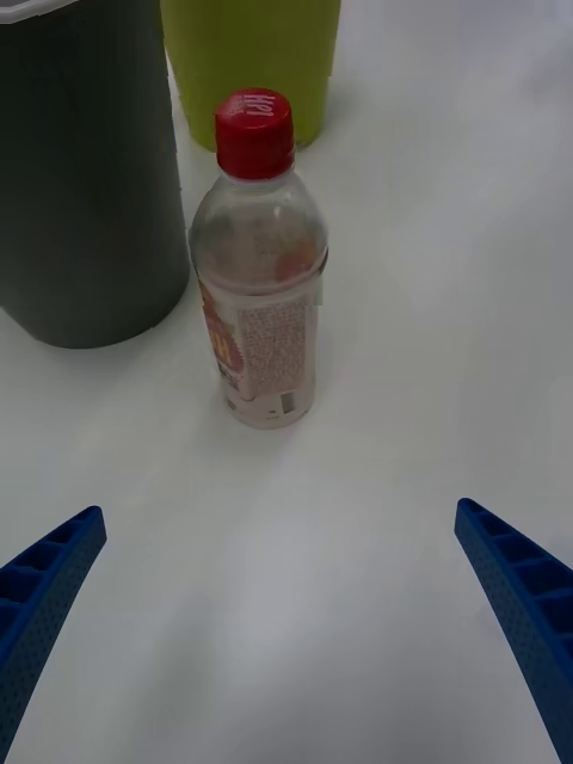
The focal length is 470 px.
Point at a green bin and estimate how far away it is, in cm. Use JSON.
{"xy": [250, 55], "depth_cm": 41.0}
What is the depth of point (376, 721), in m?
0.249
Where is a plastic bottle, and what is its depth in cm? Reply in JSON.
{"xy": [259, 265], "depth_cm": 20.8}
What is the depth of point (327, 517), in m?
0.305
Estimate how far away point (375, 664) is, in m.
0.262
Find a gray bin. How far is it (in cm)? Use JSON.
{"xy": [78, 179], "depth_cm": 25.4}
